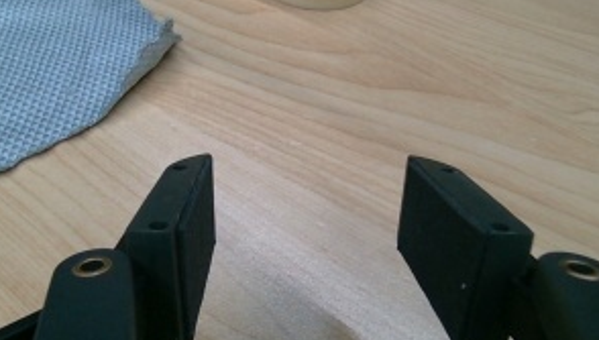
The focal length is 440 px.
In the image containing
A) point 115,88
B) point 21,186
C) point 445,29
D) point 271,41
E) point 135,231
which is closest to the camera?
point 135,231

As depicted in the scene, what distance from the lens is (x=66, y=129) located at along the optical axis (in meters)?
0.16

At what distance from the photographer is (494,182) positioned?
0.544 ft

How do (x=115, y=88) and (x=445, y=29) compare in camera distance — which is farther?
(x=445, y=29)

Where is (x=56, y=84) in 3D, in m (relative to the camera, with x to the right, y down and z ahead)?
(-0.098, -0.034, 0.171)

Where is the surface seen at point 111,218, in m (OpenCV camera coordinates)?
(-0.060, 0.016, 0.138)

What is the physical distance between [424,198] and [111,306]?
6.4 centimetres

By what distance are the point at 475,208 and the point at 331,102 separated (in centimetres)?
10.9

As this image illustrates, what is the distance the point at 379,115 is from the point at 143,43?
107 millimetres

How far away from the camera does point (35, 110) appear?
16.2 cm

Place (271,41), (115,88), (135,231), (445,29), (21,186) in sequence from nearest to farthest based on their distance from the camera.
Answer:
(135,231) < (21,186) < (115,88) < (271,41) < (445,29)

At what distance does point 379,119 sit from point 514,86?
70mm

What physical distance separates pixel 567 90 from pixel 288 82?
12.6 cm

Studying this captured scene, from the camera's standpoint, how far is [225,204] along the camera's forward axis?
0.15 m

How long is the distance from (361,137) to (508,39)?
0.11 metres

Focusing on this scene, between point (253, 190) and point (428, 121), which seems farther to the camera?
point (428, 121)

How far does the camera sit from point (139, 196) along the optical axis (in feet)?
0.47

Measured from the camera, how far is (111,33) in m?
0.20

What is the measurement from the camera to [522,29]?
9.17 inches

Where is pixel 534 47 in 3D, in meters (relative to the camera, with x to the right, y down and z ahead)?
(0.115, -0.060, 0.224)

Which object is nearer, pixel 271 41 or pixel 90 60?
pixel 90 60

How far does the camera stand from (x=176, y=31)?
20.1 centimetres

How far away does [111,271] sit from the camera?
0.06 m
